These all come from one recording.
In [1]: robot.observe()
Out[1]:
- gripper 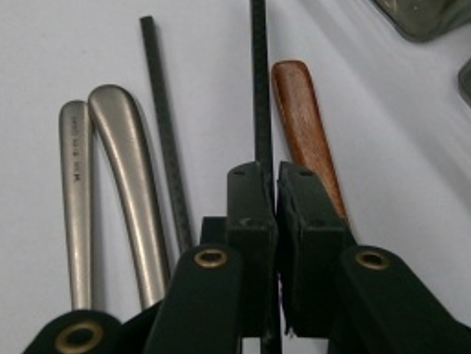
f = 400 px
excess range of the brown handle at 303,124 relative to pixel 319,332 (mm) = 77
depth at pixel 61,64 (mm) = 173
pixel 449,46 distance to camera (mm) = 176
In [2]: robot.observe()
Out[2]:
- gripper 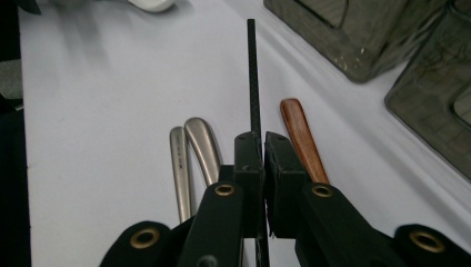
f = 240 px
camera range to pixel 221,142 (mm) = 181
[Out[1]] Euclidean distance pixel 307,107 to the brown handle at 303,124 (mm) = 8
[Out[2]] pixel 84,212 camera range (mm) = 165
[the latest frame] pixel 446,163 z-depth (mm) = 155
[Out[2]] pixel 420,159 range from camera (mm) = 158
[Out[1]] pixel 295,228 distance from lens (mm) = 76
